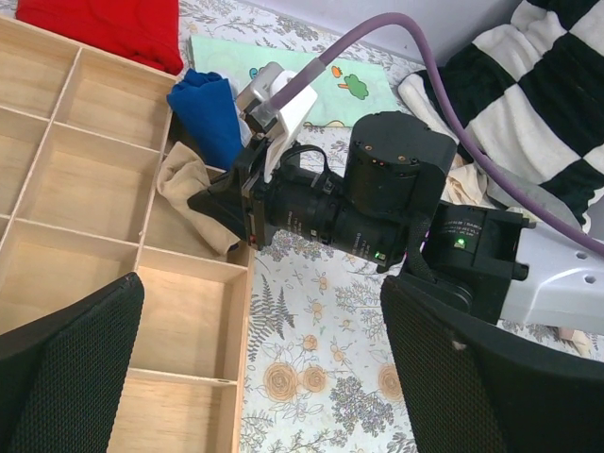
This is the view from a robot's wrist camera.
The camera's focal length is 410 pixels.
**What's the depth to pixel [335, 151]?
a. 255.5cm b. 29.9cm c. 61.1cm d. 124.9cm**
c. 61.1cm

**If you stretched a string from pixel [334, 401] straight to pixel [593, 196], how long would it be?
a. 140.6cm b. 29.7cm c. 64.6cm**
c. 64.6cm

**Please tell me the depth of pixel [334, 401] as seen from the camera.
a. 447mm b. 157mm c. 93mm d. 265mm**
a. 447mm

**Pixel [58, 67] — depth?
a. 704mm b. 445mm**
b. 445mm

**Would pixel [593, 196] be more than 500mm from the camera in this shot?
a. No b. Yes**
b. Yes

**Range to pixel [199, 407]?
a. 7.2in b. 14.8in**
b. 14.8in

